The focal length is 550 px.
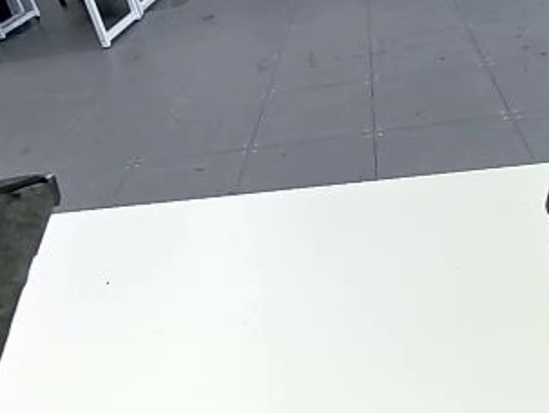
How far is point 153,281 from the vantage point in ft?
1.498

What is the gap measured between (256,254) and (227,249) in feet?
0.092

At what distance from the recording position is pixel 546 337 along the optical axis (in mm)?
328

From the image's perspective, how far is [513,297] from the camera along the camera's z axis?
1.165 feet

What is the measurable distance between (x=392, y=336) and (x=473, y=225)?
0.398 ft

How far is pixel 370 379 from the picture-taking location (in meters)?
0.336

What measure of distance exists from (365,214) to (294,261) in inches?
2.97

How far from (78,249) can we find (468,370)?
0.356 meters

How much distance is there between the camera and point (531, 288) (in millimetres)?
358

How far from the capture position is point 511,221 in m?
0.410

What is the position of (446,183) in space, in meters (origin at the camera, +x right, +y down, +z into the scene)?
(0.149, -0.020, 0.464)

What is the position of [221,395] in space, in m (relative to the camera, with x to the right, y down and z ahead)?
(-0.032, 0.117, 0.355)

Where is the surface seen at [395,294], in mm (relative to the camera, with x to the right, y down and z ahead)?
(85, 61, 383)

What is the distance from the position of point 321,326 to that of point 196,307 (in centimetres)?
10.0

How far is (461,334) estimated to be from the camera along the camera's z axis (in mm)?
344

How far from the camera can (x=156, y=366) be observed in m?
0.386

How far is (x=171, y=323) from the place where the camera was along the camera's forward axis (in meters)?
0.416
